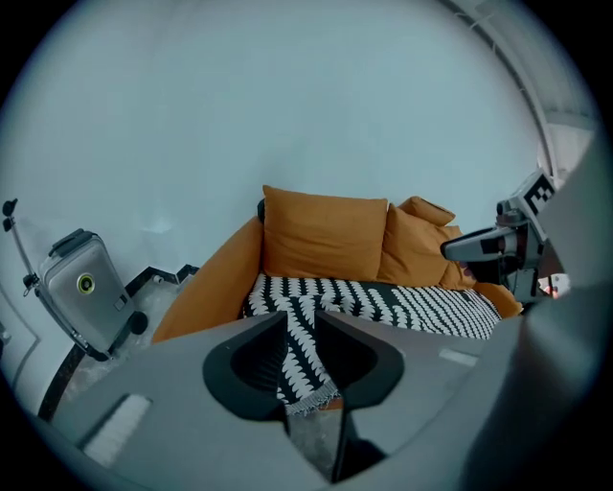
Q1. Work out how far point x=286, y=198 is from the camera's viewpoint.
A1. 53.1 cm

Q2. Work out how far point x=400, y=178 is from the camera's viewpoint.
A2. 65.7 cm

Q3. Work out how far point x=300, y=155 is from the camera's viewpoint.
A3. 61.8 cm

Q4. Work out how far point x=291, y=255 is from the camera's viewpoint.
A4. 54.5 cm

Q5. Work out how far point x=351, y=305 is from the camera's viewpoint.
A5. 42.1 cm

